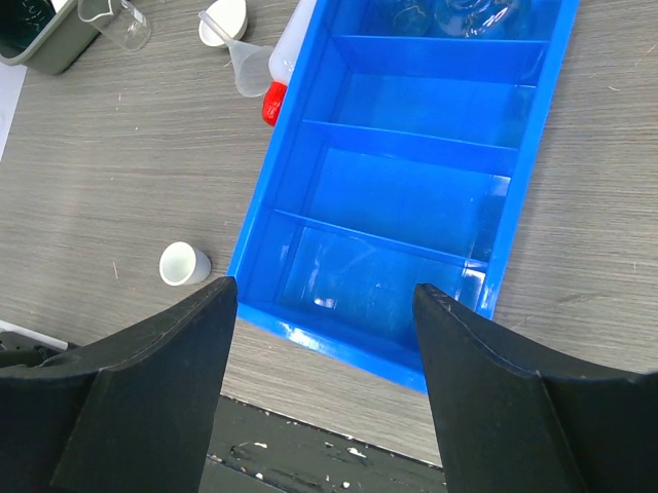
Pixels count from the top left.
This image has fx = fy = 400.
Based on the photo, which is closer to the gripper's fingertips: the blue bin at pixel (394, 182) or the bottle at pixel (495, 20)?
the blue bin

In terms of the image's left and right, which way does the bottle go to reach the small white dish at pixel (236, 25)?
left

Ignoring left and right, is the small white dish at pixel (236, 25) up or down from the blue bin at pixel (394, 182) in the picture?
up

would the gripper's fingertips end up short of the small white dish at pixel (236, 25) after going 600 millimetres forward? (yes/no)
no

